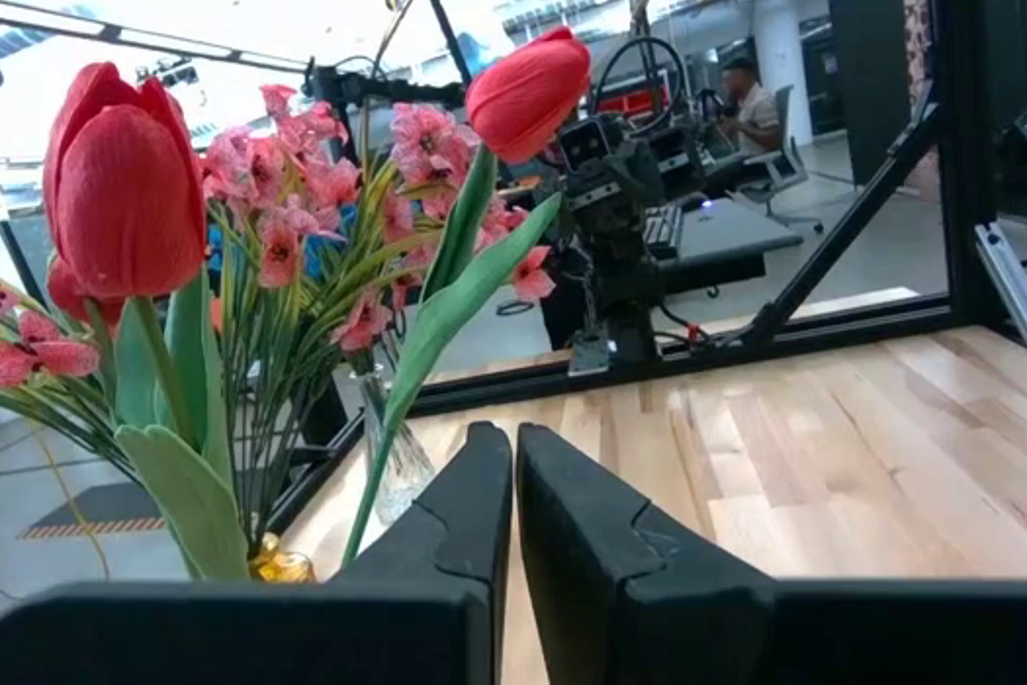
If the pink flower @ <47, 353> stays put, does the red tulip @ <122, 188> need a nudge closer to the camera or farther from the camera to meet it? Farther
is the red tulip @ <122, 188> down or up from the green leaf @ <190, 496> in the photo? one word answer Up
Should the pink flower @ <47, 353> go down or up in the frame in order to reach the red tulip @ <122, 188>? Up
